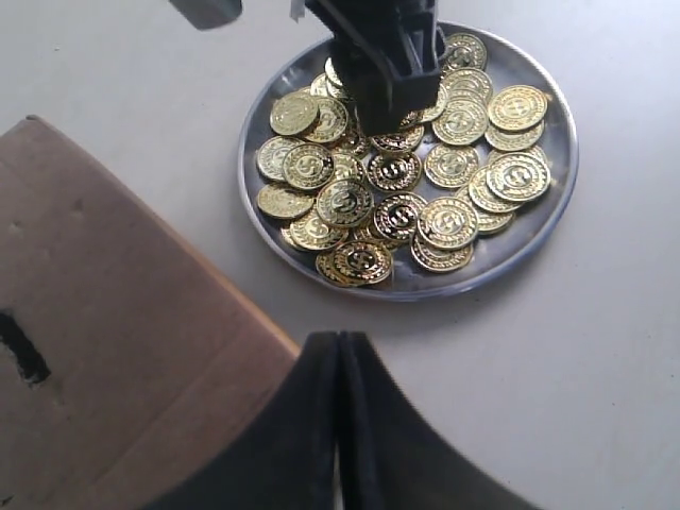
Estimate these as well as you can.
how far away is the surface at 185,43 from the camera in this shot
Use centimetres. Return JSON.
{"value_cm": 40}

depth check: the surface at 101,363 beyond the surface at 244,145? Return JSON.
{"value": false}

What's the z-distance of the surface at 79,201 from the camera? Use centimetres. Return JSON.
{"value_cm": 21}

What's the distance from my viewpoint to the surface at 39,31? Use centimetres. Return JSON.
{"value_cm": 43}

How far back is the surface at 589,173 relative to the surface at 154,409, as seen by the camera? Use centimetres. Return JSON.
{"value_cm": 13}

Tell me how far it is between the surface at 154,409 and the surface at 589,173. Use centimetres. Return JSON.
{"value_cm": 26}

